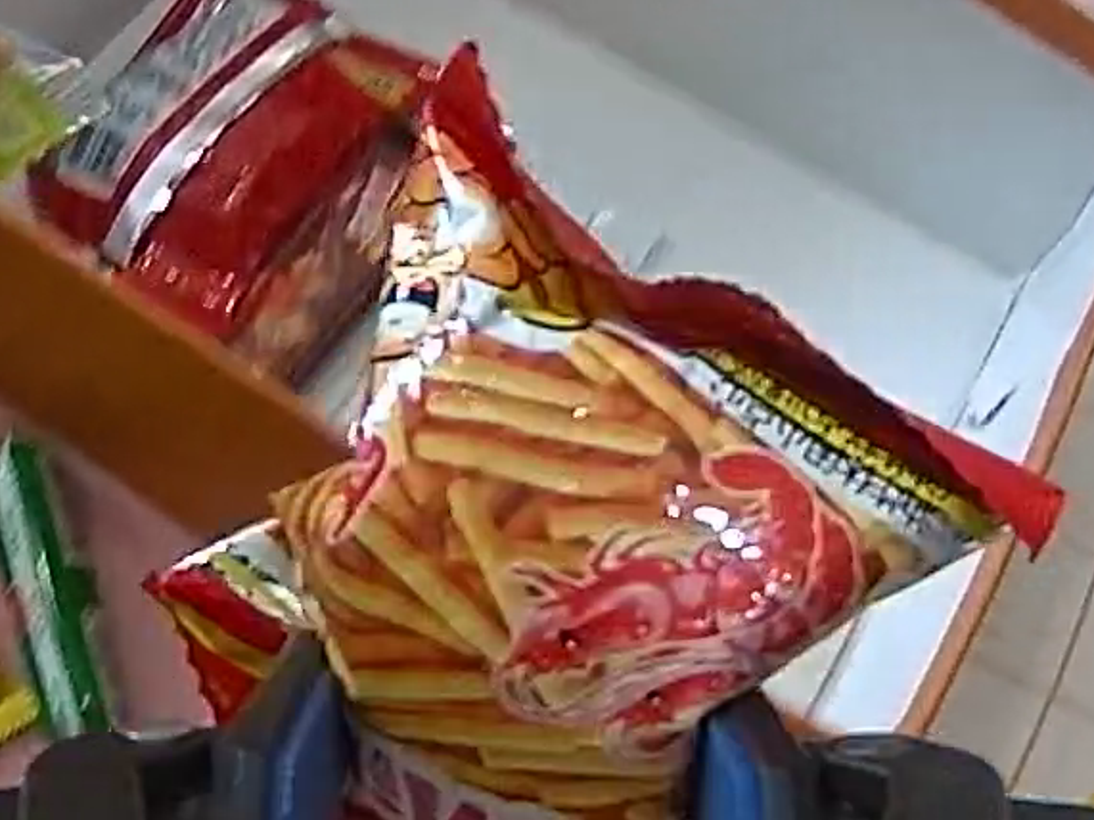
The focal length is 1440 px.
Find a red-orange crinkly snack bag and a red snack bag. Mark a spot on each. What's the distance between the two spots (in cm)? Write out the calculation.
Red-orange crinkly snack bag: at (610, 495), depth ≈ 12.0 cm
Red snack bag: at (236, 165), depth ≈ 39.4 cm
Gap across the image ≈ 10.7 cm
Depth gap = 39.4 − 12.0 = 27.4 cm
Straight-line distance = √(gap across the image² + depth gap²) = √(10.7² + 27.4²) = 29.4 cm
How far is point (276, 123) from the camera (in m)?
0.404
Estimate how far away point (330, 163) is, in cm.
40.5
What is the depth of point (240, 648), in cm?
13.9
